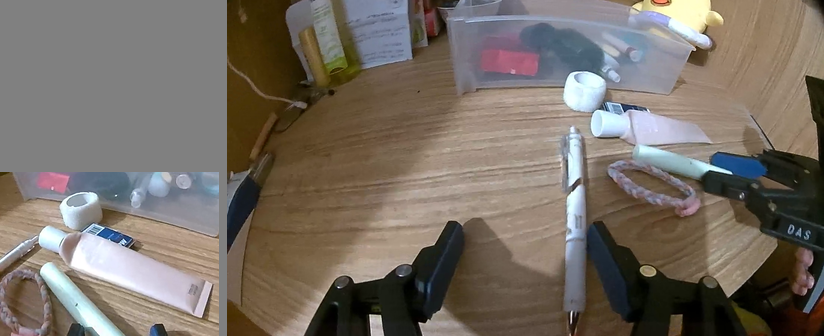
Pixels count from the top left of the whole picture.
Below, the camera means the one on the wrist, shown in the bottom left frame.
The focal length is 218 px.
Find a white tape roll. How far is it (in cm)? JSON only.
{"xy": [81, 209], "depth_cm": 18.8}
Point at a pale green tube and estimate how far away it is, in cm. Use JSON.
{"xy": [95, 322], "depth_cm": 12.6}
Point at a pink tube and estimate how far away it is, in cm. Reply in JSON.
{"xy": [130, 269], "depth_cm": 15.3}
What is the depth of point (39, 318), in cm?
14.7
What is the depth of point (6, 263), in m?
0.186
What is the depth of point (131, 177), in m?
0.174
